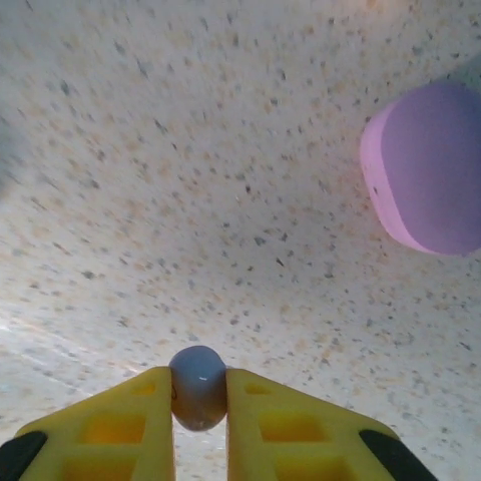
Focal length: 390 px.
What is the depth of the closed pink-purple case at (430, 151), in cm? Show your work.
Physical size ≈ 5.9 cm
Edge pixels: (410, 90), (465, 255)
Size in the image = √((465 − 410)² + (255 − 90)²) = 174 px
Depth = focal length × physical size / size in the image = 390 × 5.9 / 174 = 13.2 cm
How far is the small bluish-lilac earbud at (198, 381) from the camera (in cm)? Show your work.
Physical size ≈ 1.8 cm
Edge pixels: (195, 345), (203, 430)
Size in the image = √((203 − 195)² + (430 − 345)²) = 85 px
Depth = focal length × physical size / size in the image = 390 × 1.8 / 85 = 8.3 cm
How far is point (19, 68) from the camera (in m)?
0.153
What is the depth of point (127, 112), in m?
0.154
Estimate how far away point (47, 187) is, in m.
0.157
